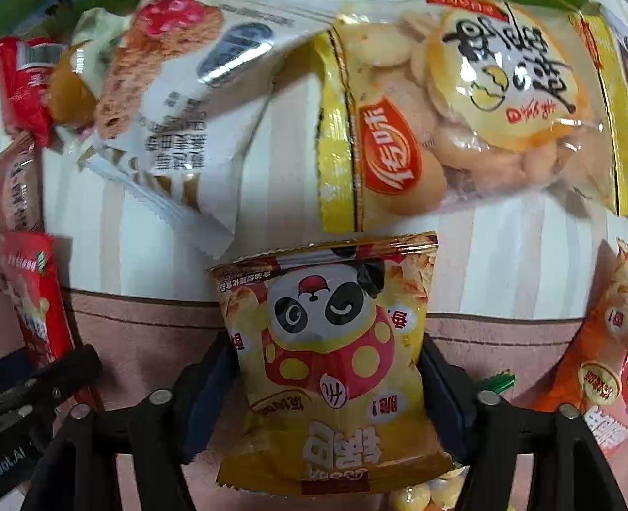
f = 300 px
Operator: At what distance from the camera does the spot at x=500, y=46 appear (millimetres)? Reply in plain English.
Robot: In this image, the depth of the spot at x=500, y=46 is roughly 66 millimeters.
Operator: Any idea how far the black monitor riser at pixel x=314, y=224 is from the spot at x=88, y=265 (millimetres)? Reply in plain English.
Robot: I can't find the black monitor riser in this picture.
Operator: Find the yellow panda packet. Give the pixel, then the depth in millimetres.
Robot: x=330, y=356, 78 millimeters
